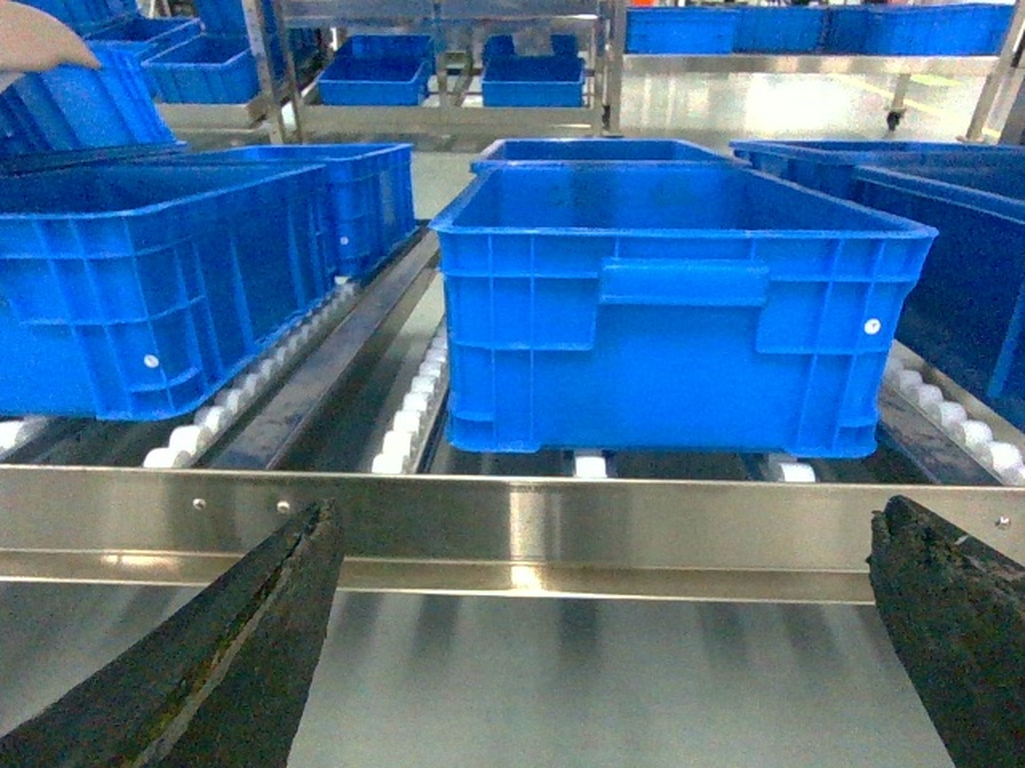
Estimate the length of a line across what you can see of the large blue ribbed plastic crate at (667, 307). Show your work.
True span ≈ 29.5 cm
Edges: (447, 304), (899, 312)
Apparent span = √((899 − 447)² + (312 − 304)²) = 452 px
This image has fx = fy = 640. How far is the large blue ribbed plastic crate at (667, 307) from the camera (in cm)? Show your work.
Depth = focal length × true span ÷ apparent span = 640 × 29.5 ÷ 452 = 41.8 cm
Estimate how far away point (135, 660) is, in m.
0.068
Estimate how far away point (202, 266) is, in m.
0.539
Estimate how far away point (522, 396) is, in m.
0.446
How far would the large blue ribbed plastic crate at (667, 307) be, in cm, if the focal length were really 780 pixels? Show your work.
Depth = focal length × true span ÷ apparent span = 780 × 29.5 ÷ 452 = 50.9 cm
